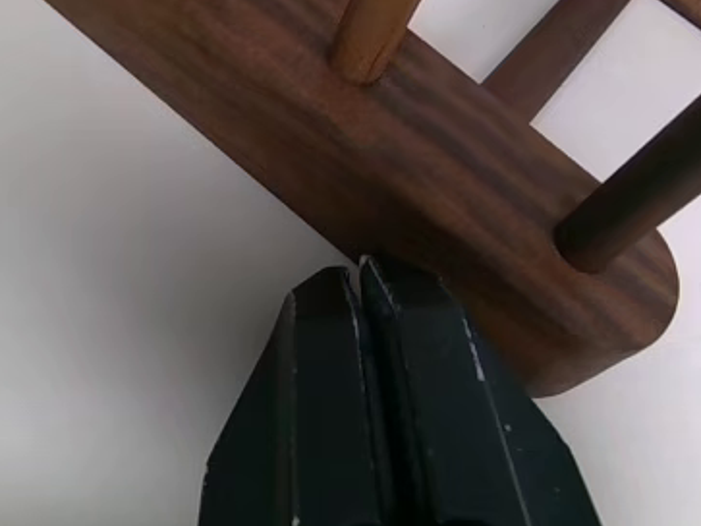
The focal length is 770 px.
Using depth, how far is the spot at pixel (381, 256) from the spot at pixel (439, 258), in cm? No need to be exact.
1 centimeter
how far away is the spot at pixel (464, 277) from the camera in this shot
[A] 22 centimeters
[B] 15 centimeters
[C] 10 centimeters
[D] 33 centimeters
[C] 10 centimeters
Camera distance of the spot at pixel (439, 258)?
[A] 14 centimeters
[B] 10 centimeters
[B] 10 centimeters
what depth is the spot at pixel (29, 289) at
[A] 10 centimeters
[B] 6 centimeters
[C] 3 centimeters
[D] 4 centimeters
[A] 10 centimeters
